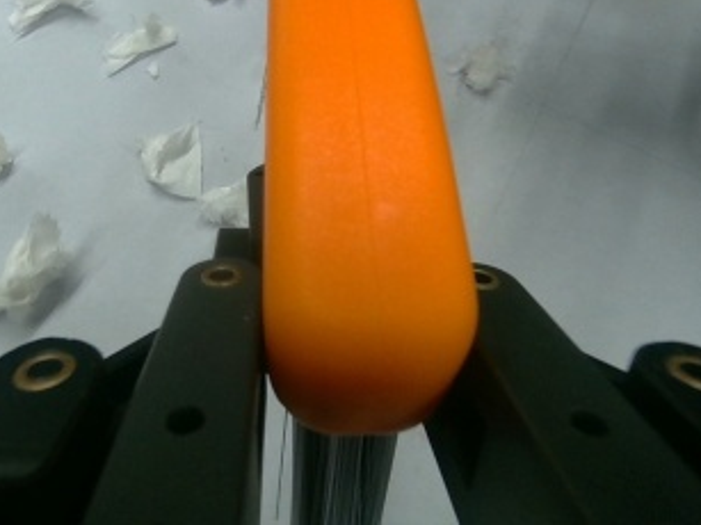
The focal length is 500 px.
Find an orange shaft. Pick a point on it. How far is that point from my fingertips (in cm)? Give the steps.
Where the fingertips would meet: pixel (309, 229), depth ≈ 10.8 cm
Orange shaft: pixel (371, 291), depth ≈ 6.7 cm
Ahead = object depth - fingertip depth = 6.7 - 10.8 = -4.1 cm
Right of the fingertips ≈ 0.7 cm
Down from the fingertips ≈ 1.0 cm
Distance = √(ahead² + right² + down²) = √((-4.1)² + 0.7² + 1.0²) = 4.3 cm
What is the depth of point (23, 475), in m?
0.050
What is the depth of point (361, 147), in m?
0.077
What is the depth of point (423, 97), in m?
0.083
